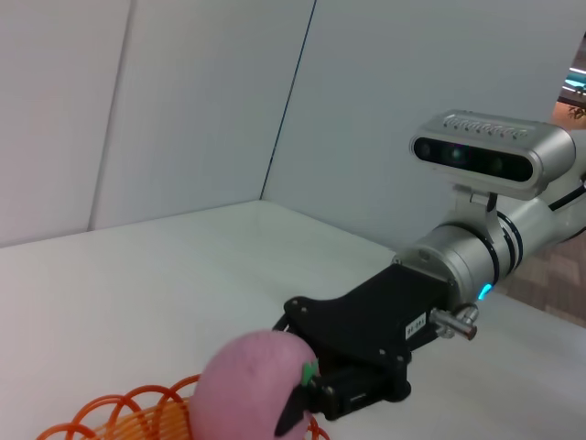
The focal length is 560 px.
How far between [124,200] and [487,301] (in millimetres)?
491

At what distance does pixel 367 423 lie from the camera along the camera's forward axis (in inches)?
16.17

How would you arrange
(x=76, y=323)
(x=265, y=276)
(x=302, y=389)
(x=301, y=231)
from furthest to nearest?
(x=301, y=231) > (x=265, y=276) > (x=76, y=323) > (x=302, y=389)

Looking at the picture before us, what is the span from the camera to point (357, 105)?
2.917 ft

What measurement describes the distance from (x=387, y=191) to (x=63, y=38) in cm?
53.8

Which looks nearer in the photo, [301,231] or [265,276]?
[265,276]

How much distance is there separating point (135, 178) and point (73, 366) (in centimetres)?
30.9

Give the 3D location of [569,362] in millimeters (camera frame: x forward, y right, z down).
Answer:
(630, 316, 157)

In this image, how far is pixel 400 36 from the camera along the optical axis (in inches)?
33.48

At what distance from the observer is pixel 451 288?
0.332 m

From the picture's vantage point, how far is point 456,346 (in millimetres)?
584

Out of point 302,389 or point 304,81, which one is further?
point 304,81

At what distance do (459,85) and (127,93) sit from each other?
48.4 cm

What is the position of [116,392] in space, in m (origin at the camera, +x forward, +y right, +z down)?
(0.365, -0.110, 0.111)

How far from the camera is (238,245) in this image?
69.9 centimetres

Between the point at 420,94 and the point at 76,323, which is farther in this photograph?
the point at 420,94

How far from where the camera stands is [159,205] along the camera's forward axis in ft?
2.319

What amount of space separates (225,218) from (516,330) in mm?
404

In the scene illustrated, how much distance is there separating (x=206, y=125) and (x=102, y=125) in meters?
0.185

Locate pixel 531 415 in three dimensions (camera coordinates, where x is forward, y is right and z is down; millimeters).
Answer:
(489, 212, 168)

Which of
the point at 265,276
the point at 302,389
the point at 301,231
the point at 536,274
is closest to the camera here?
the point at 302,389

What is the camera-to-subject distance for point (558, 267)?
337.0 centimetres

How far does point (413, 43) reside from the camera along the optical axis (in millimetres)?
844
